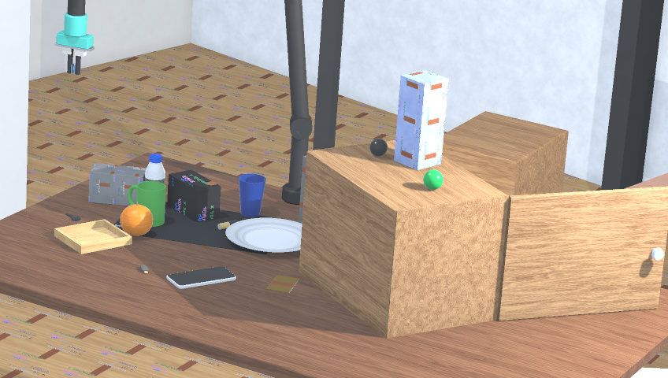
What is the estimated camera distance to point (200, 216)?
209.91 inches

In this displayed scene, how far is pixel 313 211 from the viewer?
500.0 centimetres

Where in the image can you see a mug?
(150, 199)

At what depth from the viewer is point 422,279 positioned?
15.671 ft

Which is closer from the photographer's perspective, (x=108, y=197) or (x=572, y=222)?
(x=572, y=222)

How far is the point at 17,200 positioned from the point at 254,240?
2.51m

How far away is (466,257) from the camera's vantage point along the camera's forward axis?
189.52 inches

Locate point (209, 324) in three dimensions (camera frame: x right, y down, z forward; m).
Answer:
(-0.262, 0.284, 4.791)

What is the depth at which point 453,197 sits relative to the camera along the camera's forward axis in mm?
4785

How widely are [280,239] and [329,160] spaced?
372 millimetres

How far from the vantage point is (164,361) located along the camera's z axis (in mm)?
6645

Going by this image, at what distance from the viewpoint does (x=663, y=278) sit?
7.51 m

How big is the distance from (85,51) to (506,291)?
119.9cm

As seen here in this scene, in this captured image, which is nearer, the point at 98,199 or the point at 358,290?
the point at 358,290

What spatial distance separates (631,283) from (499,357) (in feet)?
1.38

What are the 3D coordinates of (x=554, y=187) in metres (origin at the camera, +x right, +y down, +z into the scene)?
(0.632, -0.006, 6.525)

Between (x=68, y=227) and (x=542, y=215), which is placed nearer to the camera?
(x=542, y=215)

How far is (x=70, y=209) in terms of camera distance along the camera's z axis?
535.9 cm
